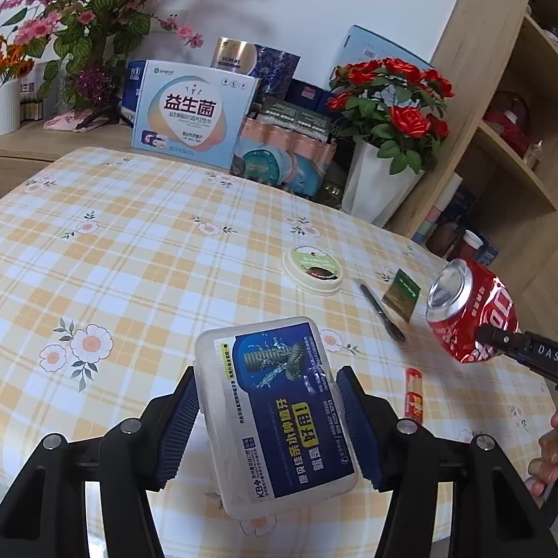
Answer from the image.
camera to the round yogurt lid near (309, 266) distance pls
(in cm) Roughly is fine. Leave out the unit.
36
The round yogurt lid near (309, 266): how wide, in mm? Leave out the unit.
81
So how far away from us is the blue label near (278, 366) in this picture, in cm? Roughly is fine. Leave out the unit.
11
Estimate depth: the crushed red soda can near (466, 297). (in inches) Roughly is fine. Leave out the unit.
8
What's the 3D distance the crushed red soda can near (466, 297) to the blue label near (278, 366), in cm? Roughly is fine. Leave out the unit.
20
